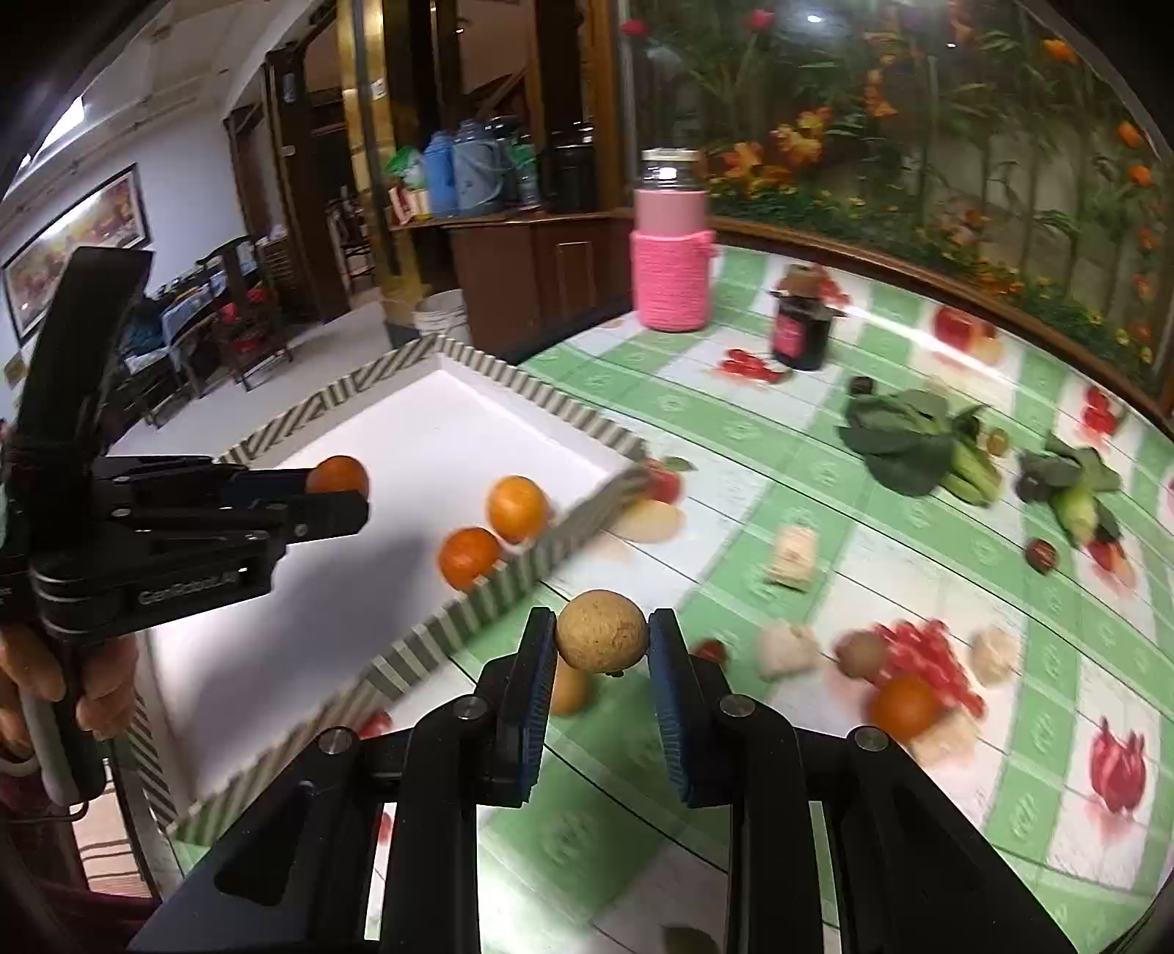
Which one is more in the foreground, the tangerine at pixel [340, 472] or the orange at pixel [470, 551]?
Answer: The tangerine.
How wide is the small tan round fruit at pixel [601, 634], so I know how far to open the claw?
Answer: 23 mm.
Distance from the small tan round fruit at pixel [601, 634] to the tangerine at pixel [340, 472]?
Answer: 137 mm.
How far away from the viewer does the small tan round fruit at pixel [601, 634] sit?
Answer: 107 mm.
